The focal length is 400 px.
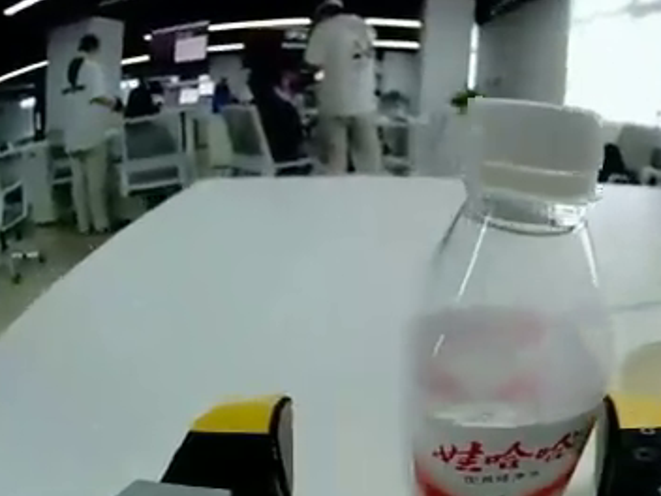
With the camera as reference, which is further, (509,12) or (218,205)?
(509,12)

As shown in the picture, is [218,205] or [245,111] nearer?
[218,205]

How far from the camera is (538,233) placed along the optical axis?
0.07 m

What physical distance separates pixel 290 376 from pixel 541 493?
20.1 centimetres

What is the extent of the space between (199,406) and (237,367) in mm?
47

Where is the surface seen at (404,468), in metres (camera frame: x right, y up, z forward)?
(0.033, -0.117, 0.186)

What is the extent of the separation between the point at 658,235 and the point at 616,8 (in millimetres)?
3702

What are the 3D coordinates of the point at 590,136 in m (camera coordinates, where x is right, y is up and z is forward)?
(0.048, 0.022, 0.062)

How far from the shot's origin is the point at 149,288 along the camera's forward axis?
0.39 metres

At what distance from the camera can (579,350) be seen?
0.07 metres

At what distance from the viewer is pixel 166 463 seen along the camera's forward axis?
191 mm

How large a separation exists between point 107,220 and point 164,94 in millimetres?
1123

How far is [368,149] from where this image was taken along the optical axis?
2.64 meters

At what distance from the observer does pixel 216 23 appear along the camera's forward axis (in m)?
4.87

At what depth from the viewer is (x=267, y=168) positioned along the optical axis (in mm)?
2167

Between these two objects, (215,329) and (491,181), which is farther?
(215,329)

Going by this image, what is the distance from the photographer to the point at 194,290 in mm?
391

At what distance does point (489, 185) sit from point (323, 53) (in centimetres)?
262.4

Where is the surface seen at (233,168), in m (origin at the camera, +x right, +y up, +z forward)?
(-0.625, 0.487, 2.442)

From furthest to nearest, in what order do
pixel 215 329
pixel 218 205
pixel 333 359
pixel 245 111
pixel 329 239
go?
1. pixel 245 111
2. pixel 218 205
3. pixel 329 239
4. pixel 215 329
5. pixel 333 359

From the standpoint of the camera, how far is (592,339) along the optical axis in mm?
74

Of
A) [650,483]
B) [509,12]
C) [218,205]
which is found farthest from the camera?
[509,12]

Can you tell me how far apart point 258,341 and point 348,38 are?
245.2 cm
